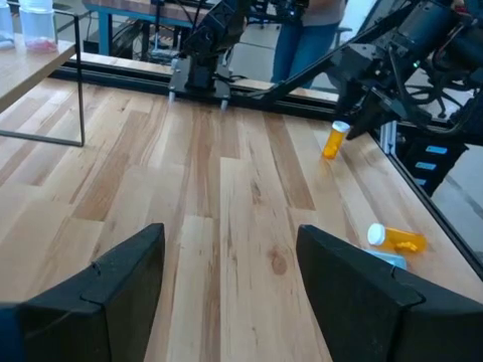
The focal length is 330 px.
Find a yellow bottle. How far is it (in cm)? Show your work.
Pixel: (389, 237)
Edges: (369, 232), (425, 247)
Size in the image = sqrt((425 - 369)**2 + (247 - 232)**2) = 58 px
Real size ~ 6.9 cm
Depth = focal length * real size / size in the image = 330 * 6.9 / 58 = 39.3 cm
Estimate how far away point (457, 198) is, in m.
2.034
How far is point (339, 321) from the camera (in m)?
0.081
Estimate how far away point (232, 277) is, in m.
0.331
